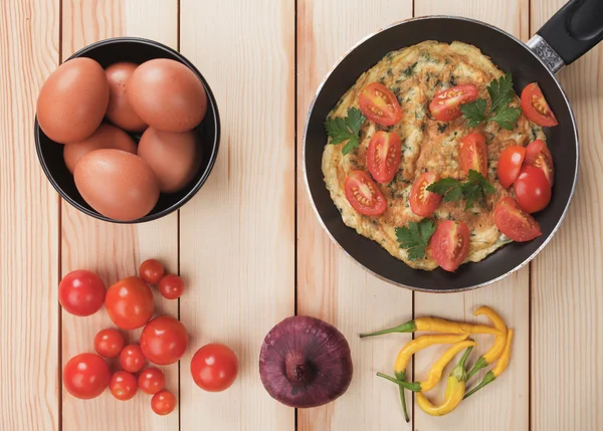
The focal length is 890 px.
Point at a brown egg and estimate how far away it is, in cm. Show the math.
Location: (72, 100)
Edge pixels: (55, 141), (91, 59)
Size in pixels = √((91 − 55)² + (141 − 59)²) = 90 px
Real size ≈ 5.6 cm
Distance = focal length × real size / size in pixels = 890 × 5.6 / 90 = 55.4 cm
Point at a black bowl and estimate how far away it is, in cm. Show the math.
Location: (203, 130)
Edge pixels: (82, 210), (181, 55)
Size in pixels = √((181 − 82)² + (210 − 55)²) = 184 px
Real size ≈ 12.3 cm
Distance = focal length × real size / size in pixels = 890 × 12.3 / 184 = 59.5 cm
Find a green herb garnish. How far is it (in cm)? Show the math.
Location: (463, 189)
Edge pixels: (427, 190), (494, 188)
Size in pixels = √((494 − 427)² + (190 − 188)²) = 67 px
Real size ≈ 4.6 cm
Distance = focal length × real size / size in pixels = 890 × 4.6 / 67 = 61.1 cm
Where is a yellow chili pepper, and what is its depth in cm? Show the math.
Location: (436, 328)
Edge pixels: (360, 335), (497, 330)
Size in pixels = √((497 − 360)² + (335 − 330)²) = 137 px
Real size ≈ 10.0 cm
Distance = focal length × real size / size in pixels = 890 × 10.0 / 137 = 65.0 cm
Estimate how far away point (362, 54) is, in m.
0.62
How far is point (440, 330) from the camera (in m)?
0.65
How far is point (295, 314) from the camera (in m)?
0.66
